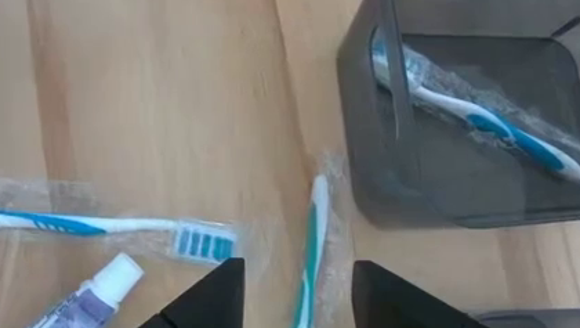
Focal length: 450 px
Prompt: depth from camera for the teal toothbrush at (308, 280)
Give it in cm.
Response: 23.6 cm

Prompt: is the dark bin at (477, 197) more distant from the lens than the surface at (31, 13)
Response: yes

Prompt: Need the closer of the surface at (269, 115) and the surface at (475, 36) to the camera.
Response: the surface at (269, 115)

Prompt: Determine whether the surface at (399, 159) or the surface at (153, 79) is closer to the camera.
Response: the surface at (399, 159)

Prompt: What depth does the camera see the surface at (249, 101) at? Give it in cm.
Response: 25.8 cm

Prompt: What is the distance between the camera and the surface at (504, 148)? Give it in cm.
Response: 28.9 cm

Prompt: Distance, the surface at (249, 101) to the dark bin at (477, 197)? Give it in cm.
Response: 15.0 cm

